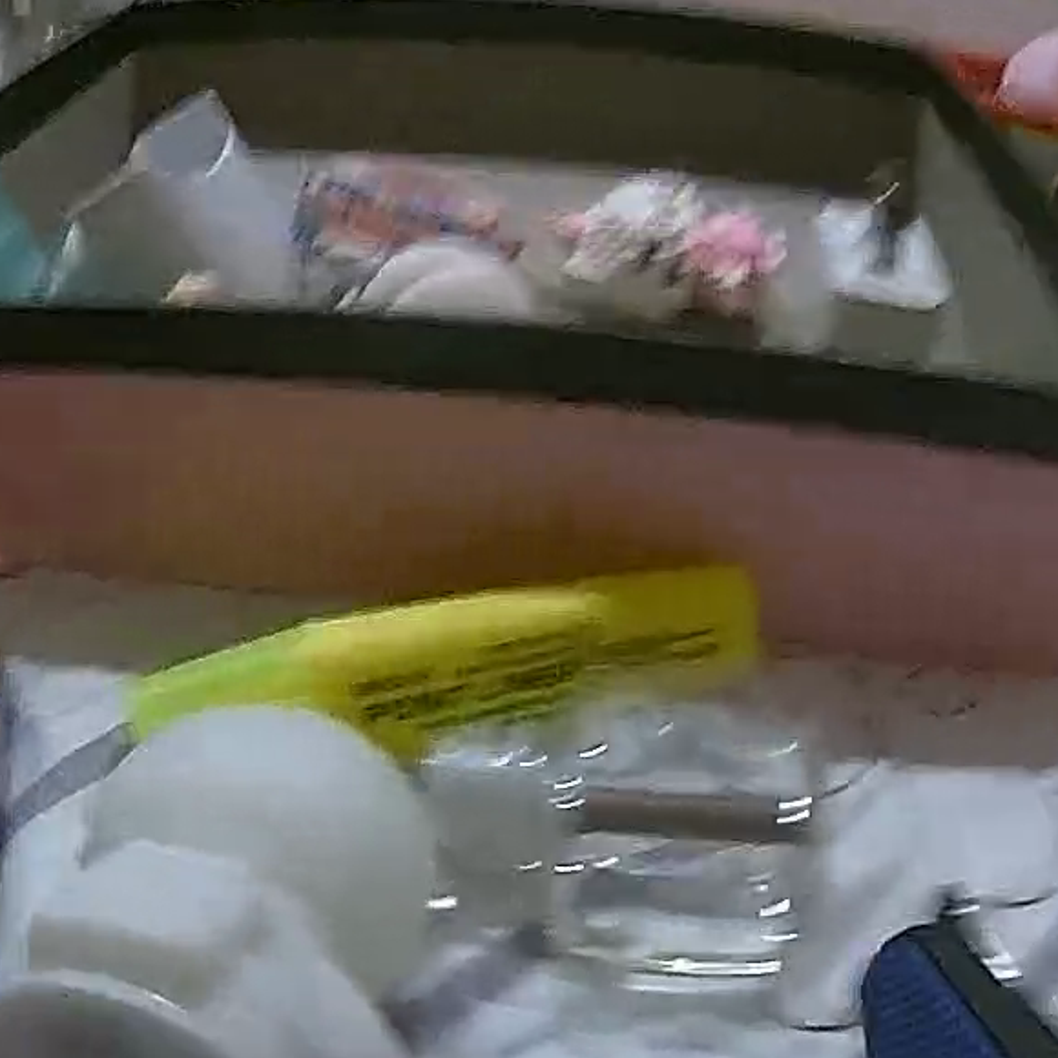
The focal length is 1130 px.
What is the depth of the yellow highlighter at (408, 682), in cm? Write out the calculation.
True size ≈ 10.3 cm
Edge pixels: (128, 731), (757, 622)
Apparent size = √((757 - 128)² + (731 - 622)²) = 638 px
Depth = focal length · true size / apparent size = 1130 · 10.3 / 638 = 18.2 cm
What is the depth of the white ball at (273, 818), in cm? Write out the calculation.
True size ≈ 4.0 cm
Edge pixels: (133, 748), (430, 897)
Apparent size = √((430 - 133)² + (897 - 748)²) = 332 px
Depth = focal length · true size / apparent size = 1130 · 4.0 / 332 = 13.6 cm
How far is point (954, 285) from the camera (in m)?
0.27
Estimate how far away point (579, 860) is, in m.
0.16
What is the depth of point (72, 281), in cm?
24.1
